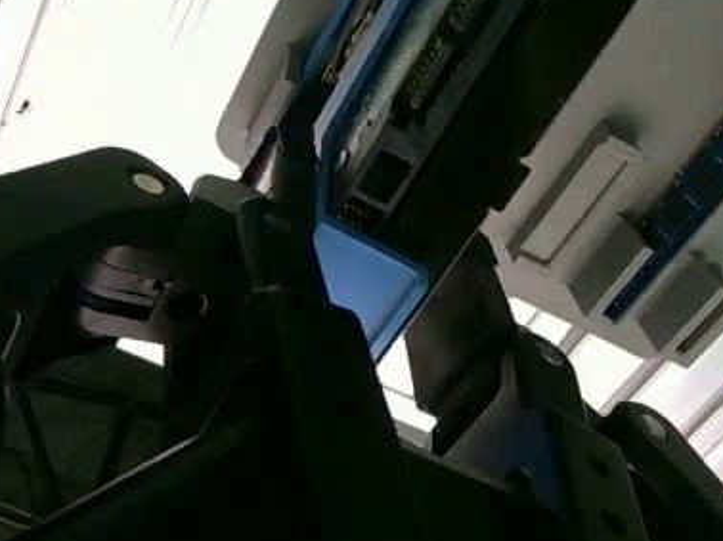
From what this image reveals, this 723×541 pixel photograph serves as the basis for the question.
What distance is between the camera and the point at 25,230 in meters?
0.084

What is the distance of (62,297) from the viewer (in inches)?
3.84

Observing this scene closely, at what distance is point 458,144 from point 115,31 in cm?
18.3

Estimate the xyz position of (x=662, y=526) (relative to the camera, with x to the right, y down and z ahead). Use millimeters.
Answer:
(41, 35, 107)

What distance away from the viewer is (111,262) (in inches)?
3.87

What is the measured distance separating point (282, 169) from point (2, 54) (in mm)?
176

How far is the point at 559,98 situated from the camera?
0.109m

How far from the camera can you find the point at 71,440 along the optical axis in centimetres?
132.9

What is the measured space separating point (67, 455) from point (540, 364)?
1.382 metres

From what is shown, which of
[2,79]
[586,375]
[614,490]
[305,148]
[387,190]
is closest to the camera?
[614,490]

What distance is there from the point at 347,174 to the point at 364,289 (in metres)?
0.019

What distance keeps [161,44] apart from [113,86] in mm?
24

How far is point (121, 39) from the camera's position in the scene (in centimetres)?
25.5

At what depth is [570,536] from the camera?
83mm

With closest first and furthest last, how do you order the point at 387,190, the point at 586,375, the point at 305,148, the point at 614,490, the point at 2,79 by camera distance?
the point at 614,490
the point at 387,190
the point at 305,148
the point at 2,79
the point at 586,375

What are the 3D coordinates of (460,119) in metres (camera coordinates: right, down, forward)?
(0.014, -0.022, 0.110)

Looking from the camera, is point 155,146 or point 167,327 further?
point 155,146

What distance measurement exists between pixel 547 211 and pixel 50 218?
8.61 inches

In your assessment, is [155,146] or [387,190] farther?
[155,146]

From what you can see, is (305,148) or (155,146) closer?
(305,148)

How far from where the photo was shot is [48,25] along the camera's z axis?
25.1 cm

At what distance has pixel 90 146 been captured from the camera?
0.896 feet

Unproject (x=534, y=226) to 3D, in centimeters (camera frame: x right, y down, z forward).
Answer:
(6.3, -1.6, 28.3)
